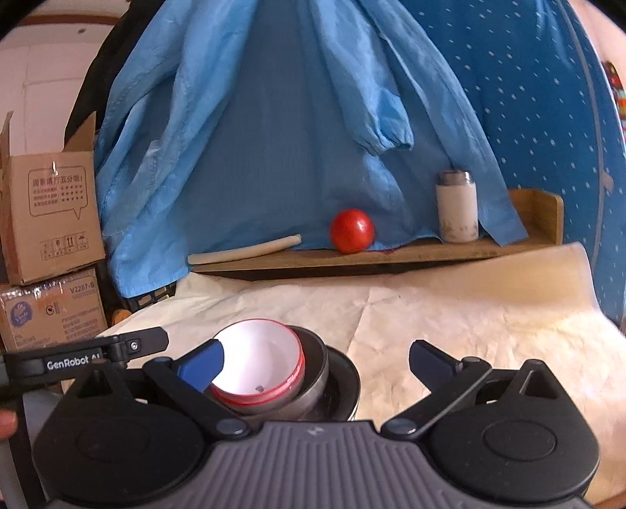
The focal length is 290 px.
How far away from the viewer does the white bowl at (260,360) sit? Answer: 24.2 centimetres or so.
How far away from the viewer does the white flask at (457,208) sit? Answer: 39.9 centimetres or so.
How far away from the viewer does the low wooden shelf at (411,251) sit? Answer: 43.2 centimetres or so.
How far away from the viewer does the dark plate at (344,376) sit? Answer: 24.9 centimetres or so.
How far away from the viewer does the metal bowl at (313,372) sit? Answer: 22.9 centimetres or so.
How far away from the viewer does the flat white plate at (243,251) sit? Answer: 54.5 centimetres or so.
